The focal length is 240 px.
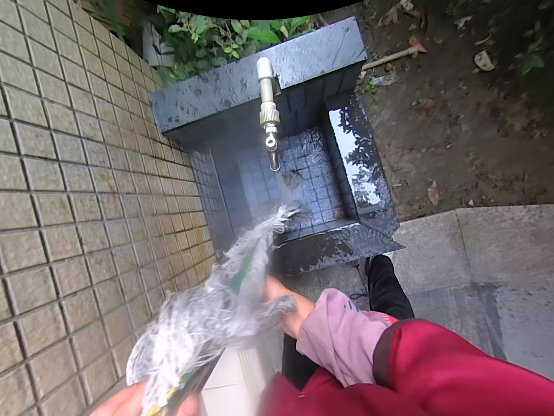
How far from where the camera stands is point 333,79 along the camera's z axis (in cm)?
64.9

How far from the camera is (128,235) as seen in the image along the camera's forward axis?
1.535 feet

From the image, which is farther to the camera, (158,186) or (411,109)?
(411,109)

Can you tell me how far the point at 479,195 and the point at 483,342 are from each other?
0.589 m

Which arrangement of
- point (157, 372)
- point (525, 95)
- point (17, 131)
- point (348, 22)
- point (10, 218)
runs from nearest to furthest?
point (157, 372)
point (10, 218)
point (17, 131)
point (348, 22)
point (525, 95)

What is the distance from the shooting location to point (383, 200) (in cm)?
72.2

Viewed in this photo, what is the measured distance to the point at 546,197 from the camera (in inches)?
38.14

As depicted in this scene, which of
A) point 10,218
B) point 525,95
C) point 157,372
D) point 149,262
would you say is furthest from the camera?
point 525,95

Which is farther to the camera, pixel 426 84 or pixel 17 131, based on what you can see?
pixel 426 84

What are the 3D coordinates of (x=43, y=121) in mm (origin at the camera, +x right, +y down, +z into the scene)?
(-351, -130, 368)

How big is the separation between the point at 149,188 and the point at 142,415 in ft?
1.541

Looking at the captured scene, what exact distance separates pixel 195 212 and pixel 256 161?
390 millimetres

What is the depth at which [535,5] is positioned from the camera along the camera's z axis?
795 millimetres

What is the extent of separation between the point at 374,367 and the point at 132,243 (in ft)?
1.473

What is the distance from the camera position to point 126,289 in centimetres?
43.1

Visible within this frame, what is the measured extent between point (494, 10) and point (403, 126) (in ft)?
1.581

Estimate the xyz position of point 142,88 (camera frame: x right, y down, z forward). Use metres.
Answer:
(-0.359, -0.319, 0.654)

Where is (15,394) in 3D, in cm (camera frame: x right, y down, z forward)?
(-27.6, 19.7, 25.7)

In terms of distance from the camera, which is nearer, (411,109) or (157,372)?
(157,372)

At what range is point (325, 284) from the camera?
105.8 cm

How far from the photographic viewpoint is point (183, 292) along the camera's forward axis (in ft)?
0.842

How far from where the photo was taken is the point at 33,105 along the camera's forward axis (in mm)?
360

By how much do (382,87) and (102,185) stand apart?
1.066 meters
